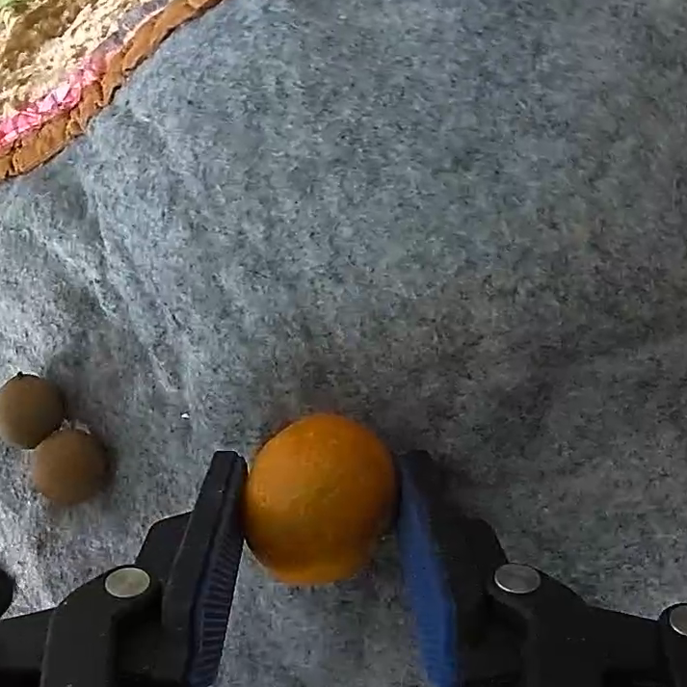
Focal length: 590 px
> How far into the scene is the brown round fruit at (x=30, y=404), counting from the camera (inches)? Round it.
about 6 inches
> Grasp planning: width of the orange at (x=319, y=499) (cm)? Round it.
about 3 centimeters
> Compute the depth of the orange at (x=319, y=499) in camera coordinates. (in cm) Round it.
about 10 centimeters
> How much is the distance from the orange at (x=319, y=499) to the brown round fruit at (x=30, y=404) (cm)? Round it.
about 10 centimeters
